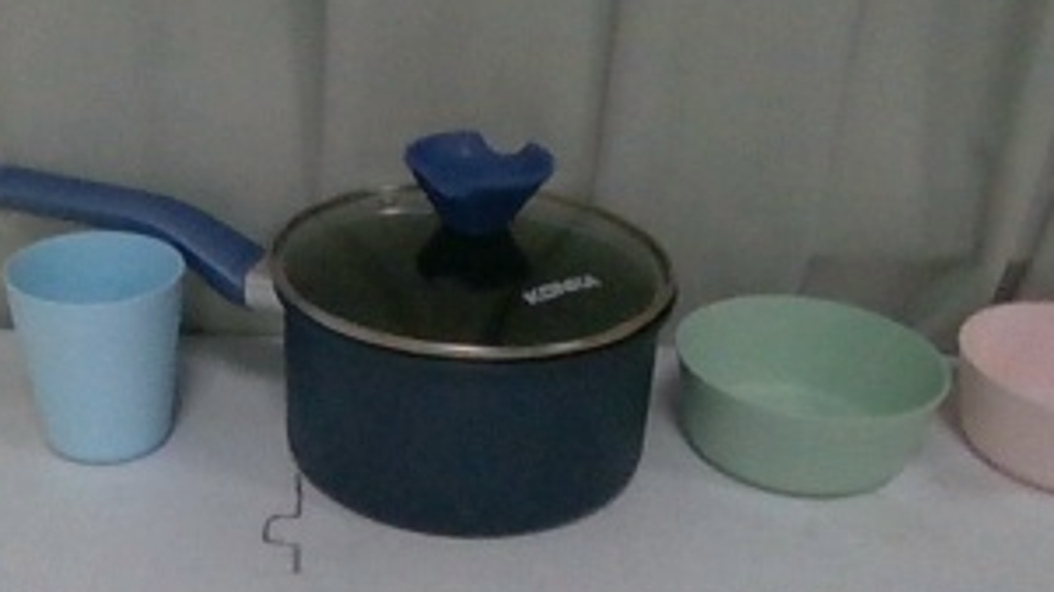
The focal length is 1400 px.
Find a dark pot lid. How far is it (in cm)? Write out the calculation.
Position in the image: (572, 278)
Edges: (271, 261), (673, 289)
Size in pixels = sqrt((673 - 271)^2 + (289 - 261)^2) = 403 px
Actual size: about 16.6 cm
Distance = focal length * actual size / size in pixels = 1400 * 16.6 / 403 = 57.7 cm
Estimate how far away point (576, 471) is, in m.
0.574
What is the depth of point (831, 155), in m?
0.651
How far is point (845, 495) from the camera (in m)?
0.616
